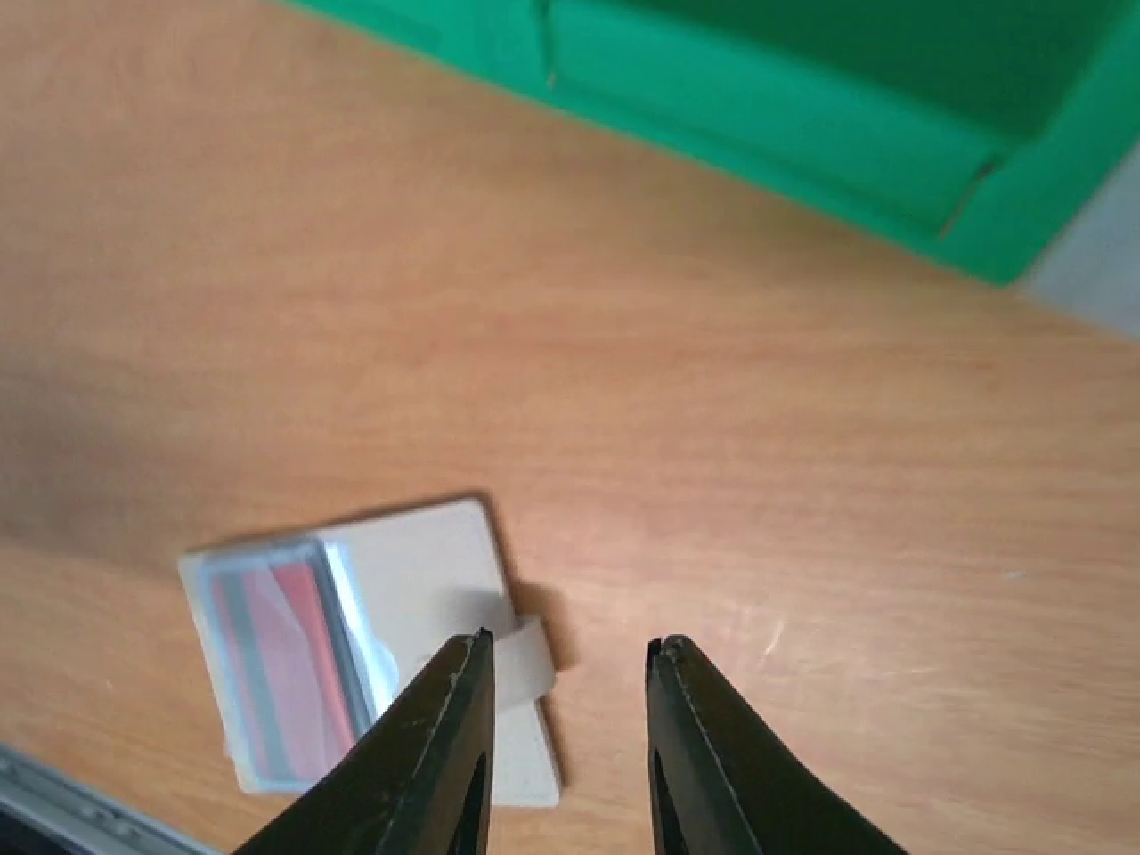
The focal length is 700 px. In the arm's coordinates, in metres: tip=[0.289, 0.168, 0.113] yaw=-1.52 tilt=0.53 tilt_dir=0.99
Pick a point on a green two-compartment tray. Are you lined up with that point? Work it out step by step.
Green two-compartment tray: pixel (738, 79)
Spot straight below the gripper: (739, 495)
Offset right in the picture ≈ 0.008 m
Offset up in the picture ≈ 0.091 m
Picture right, in the arm's axes = (cos(yaw), sin(yaw)) = (cos(-1.52), sin(-1.52)) = (0.051, -0.999)
Picture up, in the arm's axes = (-sin(yaw), cos(yaw)) = (0.999, 0.051)
Move = offset right * picture right + offset up * picture up = 0.008 * (0.051, -0.999) + 0.091 * (0.999, 0.051) = (0.091, -0.003) m
Goal = tip + move = (0.289, 0.168) + (0.091, -0.003) = (0.380, 0.165) m
Length of the move = sqrt(0.091^2 + (-0.003)^2) = 0.091 m
Lined up (within 0.02 m)? 0.091 >= 0.02, so no
